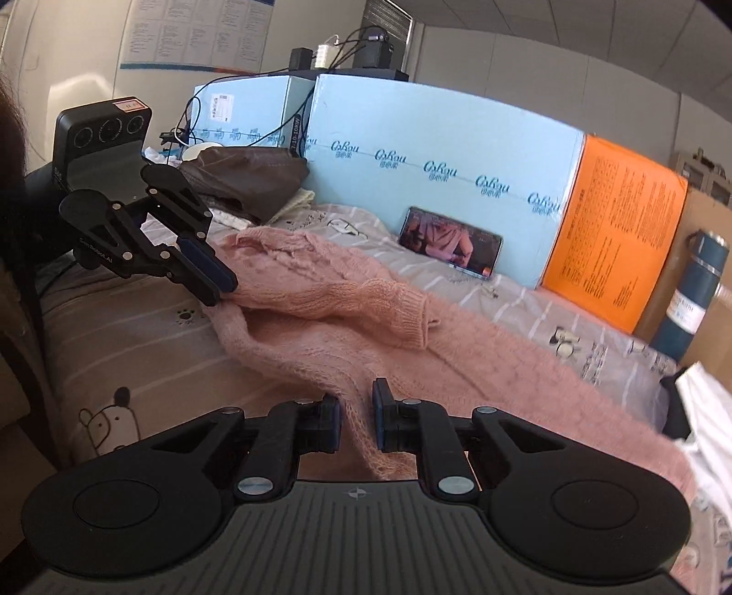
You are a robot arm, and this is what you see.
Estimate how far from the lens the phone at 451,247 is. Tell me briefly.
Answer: Roughly 20.5in.
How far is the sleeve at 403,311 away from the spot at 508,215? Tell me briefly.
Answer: I get 13.4in.
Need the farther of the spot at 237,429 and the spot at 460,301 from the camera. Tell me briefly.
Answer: The spot at 460,301, it's more distant.
